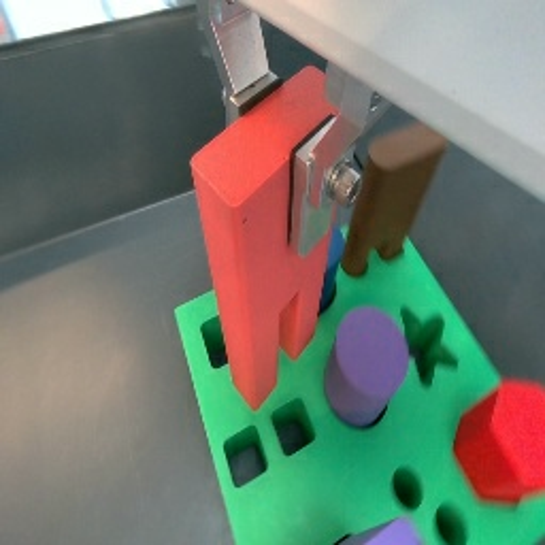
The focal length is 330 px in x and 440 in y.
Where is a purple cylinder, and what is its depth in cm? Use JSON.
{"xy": [367, 365], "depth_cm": 22.0}
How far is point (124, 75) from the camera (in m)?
0.328
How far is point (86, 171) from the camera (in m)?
0.358
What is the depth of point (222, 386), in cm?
26.3
